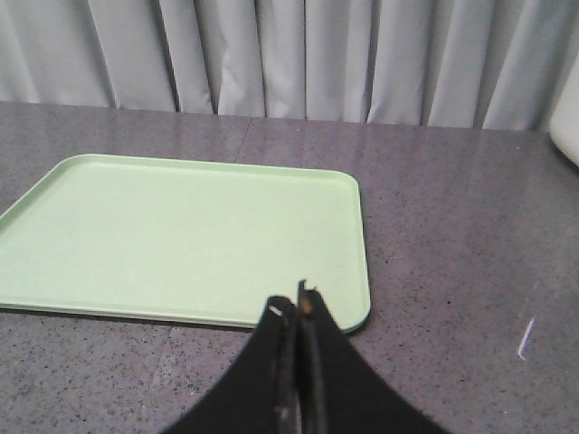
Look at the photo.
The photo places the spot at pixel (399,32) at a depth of six hundred seventy-two millimetres.
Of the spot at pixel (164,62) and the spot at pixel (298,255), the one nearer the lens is the spot at pixel (298,255).
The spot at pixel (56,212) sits four hundred ninety-seven millimetres from the camera.
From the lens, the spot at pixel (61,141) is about six hundred fifty-four millimetres away.
